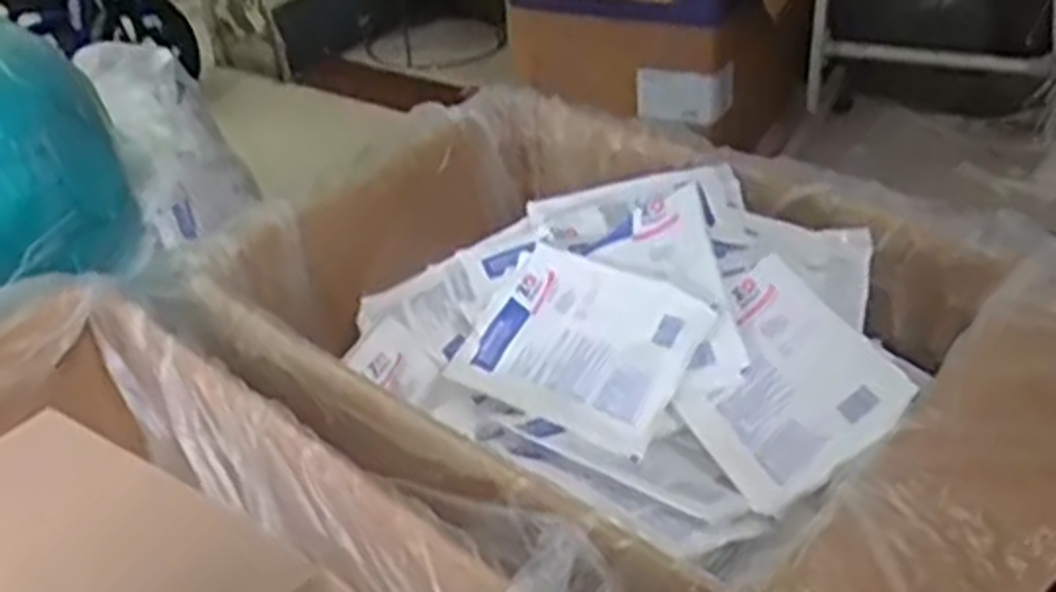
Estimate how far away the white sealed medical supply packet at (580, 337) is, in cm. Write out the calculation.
Edge pixels: (490, 297), (680, 383)
Actual size: about 15.6 cm
Size in pixels = sqrt((680 - 490)^2 + (383 - 297)^2) = 209 px
Focal length: about 1090 px
Distance from the camera = focal length * actual size / size in pixels = 1090 * 15.6 / 209 = 81.4 cm
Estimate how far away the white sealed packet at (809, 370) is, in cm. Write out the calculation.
Edge pixels: (728, 282), (888, 432)
Actual size: about 15.3 cm
Size in pixels = sqrt((888 - 728)^2 + (432 - 282)^2) = 219 px
Distance from the camera = focal length * actual size / size in pixels = 1090 * 15.3 / 219 = 76.2 cm
